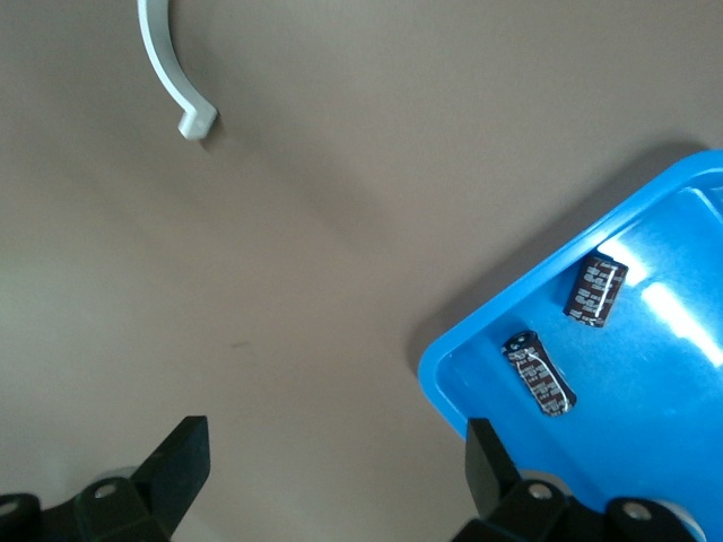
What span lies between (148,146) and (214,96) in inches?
2.84

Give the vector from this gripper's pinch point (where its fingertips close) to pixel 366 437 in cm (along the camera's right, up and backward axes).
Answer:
(1.2, -8.4, -23.0)

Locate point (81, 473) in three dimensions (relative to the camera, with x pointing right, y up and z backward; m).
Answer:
(-0.305, -0.213, -0.467)

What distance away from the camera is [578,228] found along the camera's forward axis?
1.045ft

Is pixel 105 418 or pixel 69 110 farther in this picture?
pixel 105 418

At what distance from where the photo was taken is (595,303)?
29.8 cm

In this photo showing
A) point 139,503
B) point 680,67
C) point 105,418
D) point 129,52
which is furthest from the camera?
point 105,418

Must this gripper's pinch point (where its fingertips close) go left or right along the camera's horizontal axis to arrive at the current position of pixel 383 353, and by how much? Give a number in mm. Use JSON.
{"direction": "right", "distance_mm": 26}

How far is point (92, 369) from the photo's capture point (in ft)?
1.407

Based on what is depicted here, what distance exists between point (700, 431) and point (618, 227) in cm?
18.8

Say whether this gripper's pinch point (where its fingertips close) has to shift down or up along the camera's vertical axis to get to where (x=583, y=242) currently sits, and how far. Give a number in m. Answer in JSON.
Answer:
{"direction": "up", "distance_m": 0.085}

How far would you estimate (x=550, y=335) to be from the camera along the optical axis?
1.115ft

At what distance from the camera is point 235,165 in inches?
13.80

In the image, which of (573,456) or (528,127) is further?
(573,456)

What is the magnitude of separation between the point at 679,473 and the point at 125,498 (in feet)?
1.342

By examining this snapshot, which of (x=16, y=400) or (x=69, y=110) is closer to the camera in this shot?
(x=69, y=110)

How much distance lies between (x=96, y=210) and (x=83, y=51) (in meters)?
0.128

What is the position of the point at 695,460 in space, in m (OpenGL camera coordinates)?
(0.261, -0.146, -0.344)

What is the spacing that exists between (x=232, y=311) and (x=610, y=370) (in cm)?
31.4

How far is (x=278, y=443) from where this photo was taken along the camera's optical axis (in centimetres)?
41.3

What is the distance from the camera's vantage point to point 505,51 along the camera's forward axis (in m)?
0.297

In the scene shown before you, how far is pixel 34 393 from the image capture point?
45.0 centimetres

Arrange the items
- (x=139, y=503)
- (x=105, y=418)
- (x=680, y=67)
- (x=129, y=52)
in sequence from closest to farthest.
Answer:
(x=139, y=503) → (x=680, y=67) → (x=129, y=52) → (x=105, y=418)

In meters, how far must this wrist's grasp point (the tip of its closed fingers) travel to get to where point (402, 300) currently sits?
0.200

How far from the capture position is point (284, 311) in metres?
0.376

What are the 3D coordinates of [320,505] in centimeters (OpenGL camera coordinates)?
(-4.3, -22.3, -42.3)

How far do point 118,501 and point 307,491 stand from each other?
1.166ft
